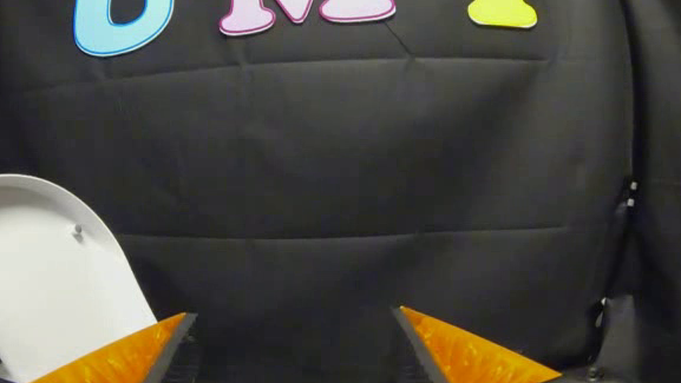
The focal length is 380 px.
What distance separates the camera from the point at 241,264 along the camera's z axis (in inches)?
29.58

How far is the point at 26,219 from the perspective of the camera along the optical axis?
1.170ft

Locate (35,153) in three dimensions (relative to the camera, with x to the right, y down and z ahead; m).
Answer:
(-0.756, -0.088, 0.723)

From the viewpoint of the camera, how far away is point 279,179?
72.0 cm

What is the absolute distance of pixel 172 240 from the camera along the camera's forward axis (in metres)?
0.75

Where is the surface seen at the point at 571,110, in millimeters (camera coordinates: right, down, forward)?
(502, -180, 685)

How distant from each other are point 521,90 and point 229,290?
766 millimetres

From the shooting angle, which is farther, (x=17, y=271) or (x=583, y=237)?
(x=583, y=237)

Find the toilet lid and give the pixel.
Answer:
(28, 278)

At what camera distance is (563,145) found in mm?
698

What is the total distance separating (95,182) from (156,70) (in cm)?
32.6

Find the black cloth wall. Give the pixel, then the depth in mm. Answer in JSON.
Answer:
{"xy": [295, 173], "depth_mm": 717}

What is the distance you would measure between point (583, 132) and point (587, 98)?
87 mm

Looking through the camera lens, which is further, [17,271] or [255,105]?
[255,105]

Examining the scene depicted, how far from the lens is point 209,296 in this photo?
766mm

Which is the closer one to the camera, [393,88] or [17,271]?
[17,271]

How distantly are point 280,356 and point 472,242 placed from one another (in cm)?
50.7

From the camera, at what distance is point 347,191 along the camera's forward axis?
72.1 centimetres

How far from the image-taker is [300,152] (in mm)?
710
